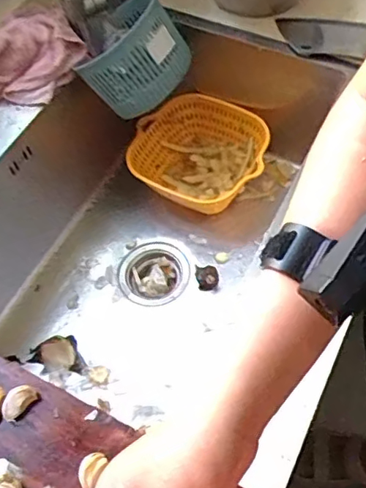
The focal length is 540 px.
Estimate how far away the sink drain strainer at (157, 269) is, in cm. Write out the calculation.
Edge pixels: (115, 273), (190, 273)
Physical span ≈ 11.7 cm
Apparent span = 190 - 115 = 75 px
Depth = focal length * physical span / apparent span = 540 * 11.7 / 75 = 84.2 cm
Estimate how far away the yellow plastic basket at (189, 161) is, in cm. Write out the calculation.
Edge pixels: (138, 122), (259, 176)
Physical span ≈ 21.5 cm
Apparent span = sqrt((259 - 138)^2 + (176 - 122)^2) = 133 px
Depth = focal length * physical span / apparent span = 540 * 21.5 / 133 = 87.3 cm
